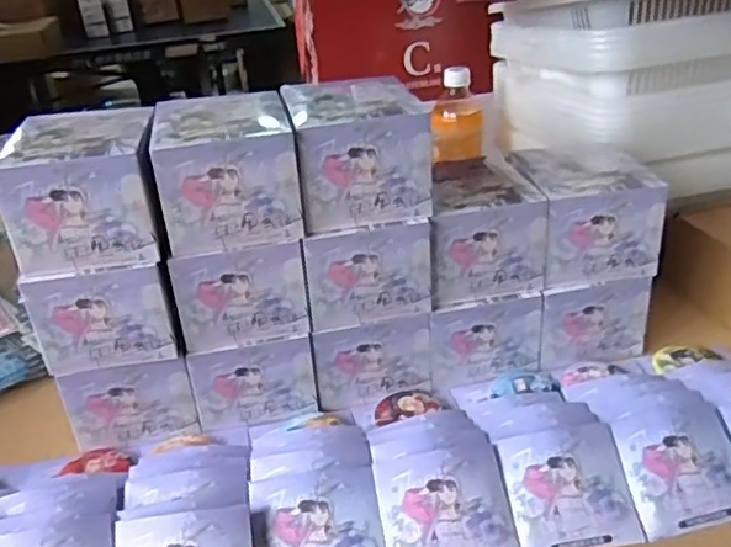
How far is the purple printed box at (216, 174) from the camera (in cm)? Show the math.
Edge pixels: (213, 96), (235, 249)
Physical size ≈ 12.8 cm
Apparent size = √((235 - 213)² + (249 - 96)²) = 155 px
Focal length ≈ 730 px
Depth = focal length · physical size / apparent size = 730 · 12.8 / 155 = 60.3 cm
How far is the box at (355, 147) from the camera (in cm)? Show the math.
Edge pixels: (353, 80), (353, 229)
Physical size ≈ 12.9 cm
Apparent size = 229 - 80 = 149 px
Depth = focal length · physical size / apparent size = 730 · 12.9 / 149 = 63.2 cm
